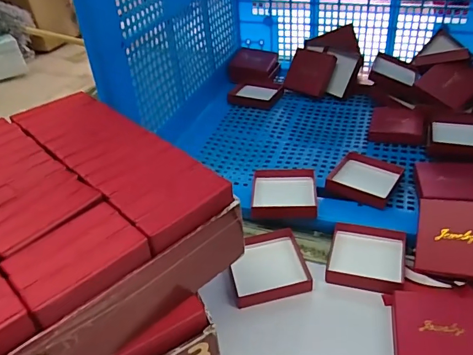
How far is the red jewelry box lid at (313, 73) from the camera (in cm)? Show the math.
Opposite edges: (317, 51), (303, 94)
Physical size: about 9.4 cm
Size in the image = sqrt((317 - 303)^2 + (94 - 51)^2) = 45 px
Focal length: about 430 px
Depth = focal length * physical size / size in the image = 430 * 9.4 / 45 = 89.8 cm
